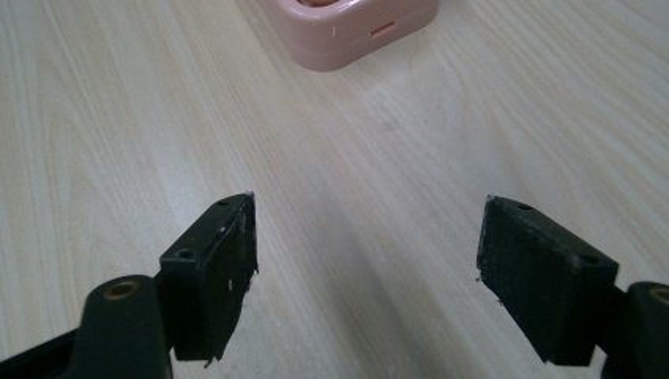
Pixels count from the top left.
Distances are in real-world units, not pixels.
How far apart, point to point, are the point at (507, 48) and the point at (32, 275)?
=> 9.9 in.
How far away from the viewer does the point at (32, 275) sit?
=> 6.1 in.
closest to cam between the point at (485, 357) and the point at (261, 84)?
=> The point at (485, 357).
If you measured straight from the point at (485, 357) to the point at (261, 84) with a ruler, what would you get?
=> 6.3 in.
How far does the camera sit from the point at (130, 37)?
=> 7.7 in.
